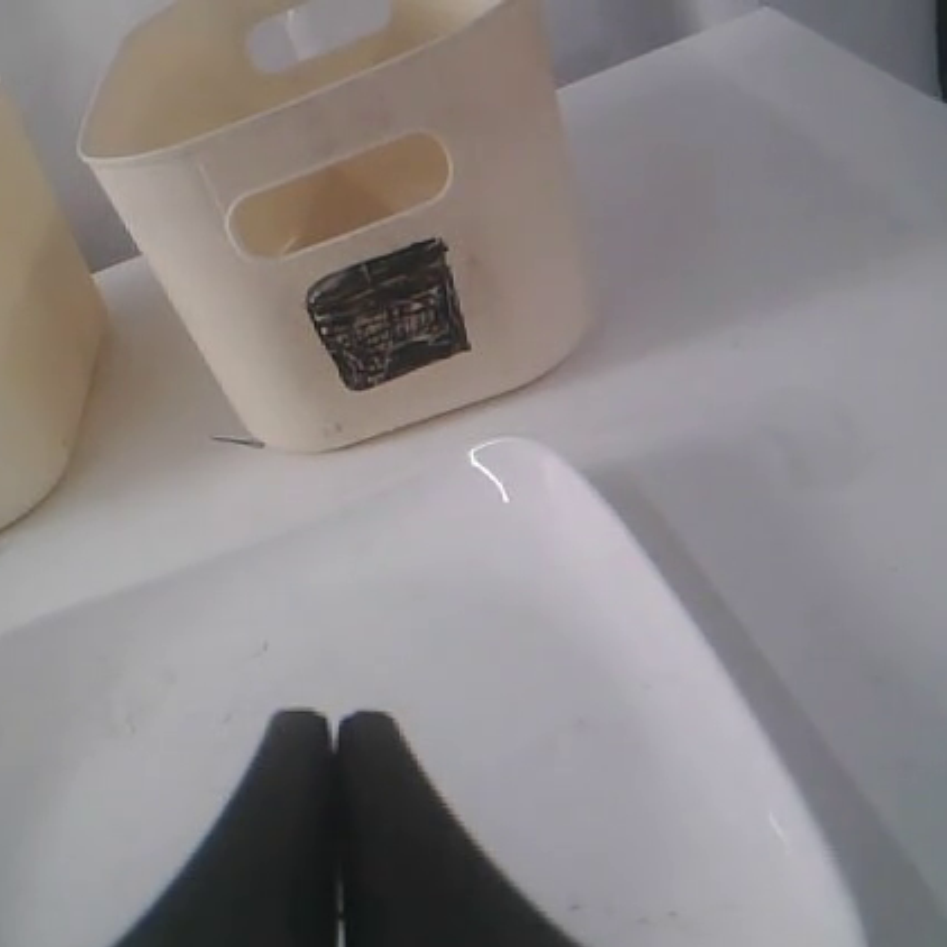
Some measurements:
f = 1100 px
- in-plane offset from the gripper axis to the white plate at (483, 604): Right by 56 mm / down by 88 mm
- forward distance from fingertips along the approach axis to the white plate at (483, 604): 228 mm
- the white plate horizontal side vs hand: Right
